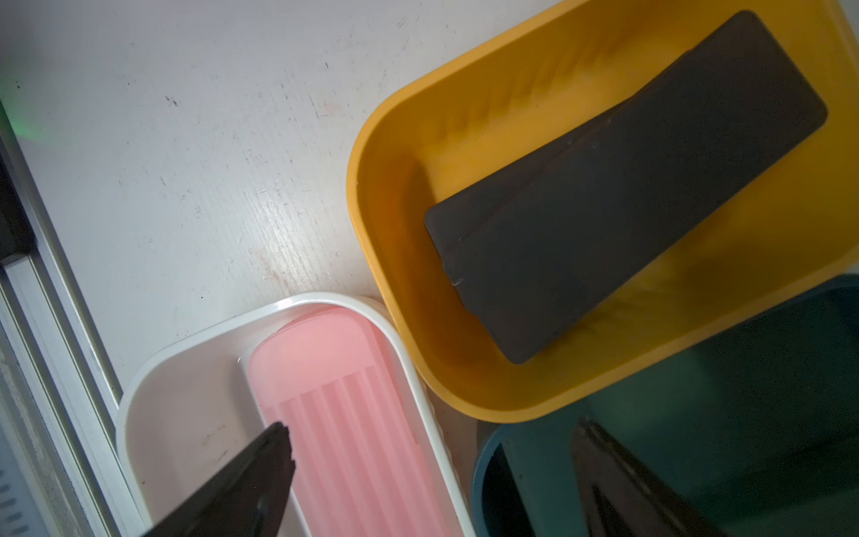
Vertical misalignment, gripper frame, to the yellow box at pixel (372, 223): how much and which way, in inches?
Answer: Around 1.4 inches up, I think.
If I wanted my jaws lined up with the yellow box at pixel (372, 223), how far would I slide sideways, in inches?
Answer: Maybe 1.2 inches left.
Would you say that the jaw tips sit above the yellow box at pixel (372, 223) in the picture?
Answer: No.
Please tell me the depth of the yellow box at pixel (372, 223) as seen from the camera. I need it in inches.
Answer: It's 6.2 inches away.
